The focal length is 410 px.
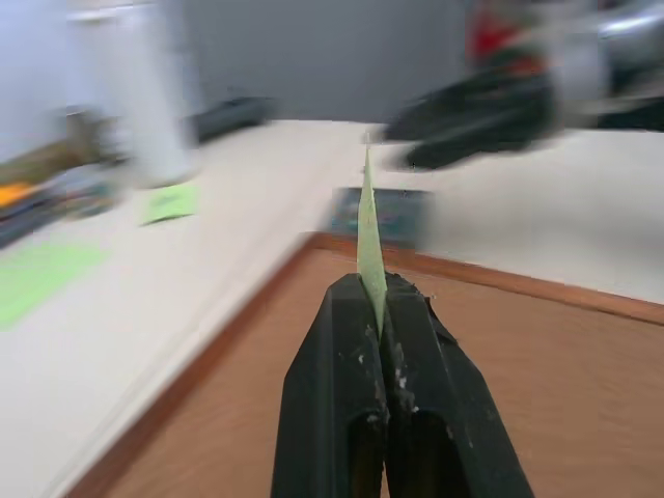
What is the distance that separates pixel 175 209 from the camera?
465 millimetres

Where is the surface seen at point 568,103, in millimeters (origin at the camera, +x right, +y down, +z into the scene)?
(139, -87, 240)

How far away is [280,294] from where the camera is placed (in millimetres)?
305

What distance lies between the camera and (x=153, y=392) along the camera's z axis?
0.256 metres

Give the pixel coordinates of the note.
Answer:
(368, 224)

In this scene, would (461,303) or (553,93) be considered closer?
(553,93)

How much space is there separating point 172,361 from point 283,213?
201 millimetres

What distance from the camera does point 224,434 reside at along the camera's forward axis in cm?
21.5

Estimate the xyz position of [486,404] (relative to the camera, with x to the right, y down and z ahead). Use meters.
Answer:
(0.023, 0.023, 0.061)

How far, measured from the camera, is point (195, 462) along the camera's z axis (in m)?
0.204

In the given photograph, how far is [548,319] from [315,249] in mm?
182

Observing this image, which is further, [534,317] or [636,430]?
[534,317]

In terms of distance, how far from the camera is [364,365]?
0.204ft

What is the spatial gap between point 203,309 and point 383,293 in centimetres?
26.5

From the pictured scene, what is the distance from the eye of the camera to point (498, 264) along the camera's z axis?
0.319 metres

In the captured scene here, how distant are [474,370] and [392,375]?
15 millimetres

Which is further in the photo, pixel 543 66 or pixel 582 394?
pixel 543 66

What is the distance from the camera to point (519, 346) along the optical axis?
0.244 meters
